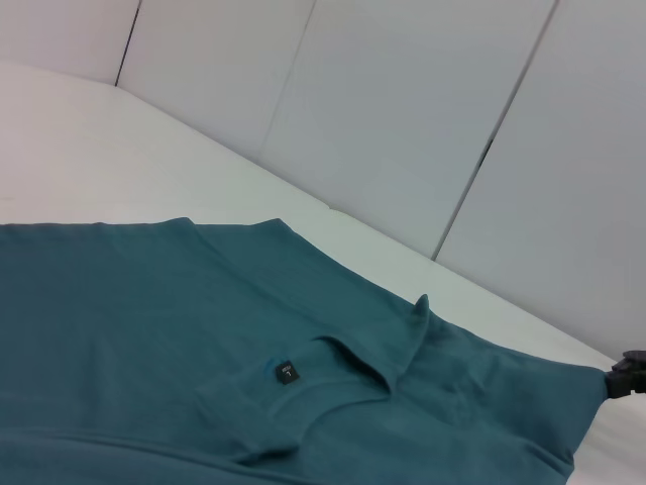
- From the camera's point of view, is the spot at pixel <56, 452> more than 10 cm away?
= yes
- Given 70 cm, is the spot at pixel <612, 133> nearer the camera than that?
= no
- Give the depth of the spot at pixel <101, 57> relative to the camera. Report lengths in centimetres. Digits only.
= 124.5
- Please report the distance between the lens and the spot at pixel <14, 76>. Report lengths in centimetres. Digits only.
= 101.0
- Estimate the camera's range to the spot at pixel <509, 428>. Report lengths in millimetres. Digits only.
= 497
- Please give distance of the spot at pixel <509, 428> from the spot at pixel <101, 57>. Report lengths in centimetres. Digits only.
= 108.7
